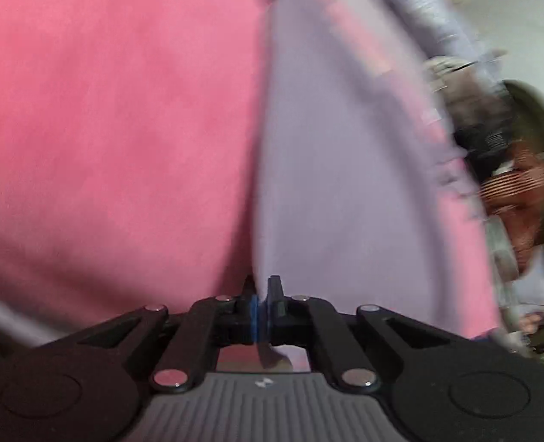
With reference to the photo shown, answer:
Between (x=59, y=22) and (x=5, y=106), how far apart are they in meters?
0.064

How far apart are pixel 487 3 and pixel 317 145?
285.7 centimetres

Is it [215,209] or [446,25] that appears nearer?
[215,209]

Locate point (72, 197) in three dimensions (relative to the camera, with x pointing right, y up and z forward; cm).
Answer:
(-8.2, 0.9, 11.4)

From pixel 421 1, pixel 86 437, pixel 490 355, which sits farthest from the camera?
pixel 421 1

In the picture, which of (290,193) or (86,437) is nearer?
(86,437)

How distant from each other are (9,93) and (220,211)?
0.406 ft

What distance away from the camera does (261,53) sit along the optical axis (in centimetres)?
24.5

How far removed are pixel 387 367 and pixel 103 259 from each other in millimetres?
111

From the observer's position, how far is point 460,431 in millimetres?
40

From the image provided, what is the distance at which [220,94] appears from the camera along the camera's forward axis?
0.197 m

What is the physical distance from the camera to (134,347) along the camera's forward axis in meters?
0.069

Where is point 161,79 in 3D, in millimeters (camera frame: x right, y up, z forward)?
(-63, 81, 164)

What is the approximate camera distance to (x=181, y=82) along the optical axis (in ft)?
0.572

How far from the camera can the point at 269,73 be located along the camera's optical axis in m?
0.243

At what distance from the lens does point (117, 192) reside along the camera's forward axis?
129 millimetres

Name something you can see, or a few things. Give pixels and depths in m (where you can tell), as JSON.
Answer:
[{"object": "pink blanket", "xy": [94, 123], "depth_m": 0.127}, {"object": "lilac garment", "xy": [343, 170]}]

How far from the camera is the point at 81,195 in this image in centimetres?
11.7
